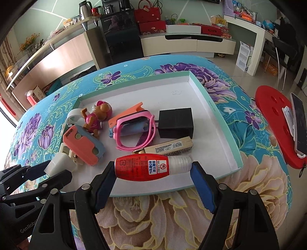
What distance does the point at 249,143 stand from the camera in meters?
0.151

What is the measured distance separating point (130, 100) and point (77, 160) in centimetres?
16.1

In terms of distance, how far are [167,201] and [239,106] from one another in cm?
23.0

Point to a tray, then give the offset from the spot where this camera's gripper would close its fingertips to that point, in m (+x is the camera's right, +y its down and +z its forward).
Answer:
(220, 122), offset (0.105, -0.051, 0.033)

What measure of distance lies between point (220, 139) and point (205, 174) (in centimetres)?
10.5

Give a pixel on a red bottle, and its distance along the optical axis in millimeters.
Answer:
(145, 167), 104 millimeters

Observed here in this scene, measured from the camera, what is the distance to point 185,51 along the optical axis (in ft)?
3.677

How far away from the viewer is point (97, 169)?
17.0 centimetres

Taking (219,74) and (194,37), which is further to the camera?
(194,37)

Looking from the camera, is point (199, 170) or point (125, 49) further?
point (125, 49)

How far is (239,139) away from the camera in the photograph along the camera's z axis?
0.525ft

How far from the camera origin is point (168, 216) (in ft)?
0.399

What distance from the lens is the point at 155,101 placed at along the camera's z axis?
0.234 m

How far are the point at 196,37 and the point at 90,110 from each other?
1422 millimetres

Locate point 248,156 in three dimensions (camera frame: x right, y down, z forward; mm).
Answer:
(154, 40, 141)

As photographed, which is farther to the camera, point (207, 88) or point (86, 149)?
point (207, 88)

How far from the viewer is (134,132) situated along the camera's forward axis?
16.9 cm

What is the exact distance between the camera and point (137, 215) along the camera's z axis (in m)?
0.127

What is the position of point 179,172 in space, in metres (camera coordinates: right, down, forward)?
(0.025, 0.039, 0.107)
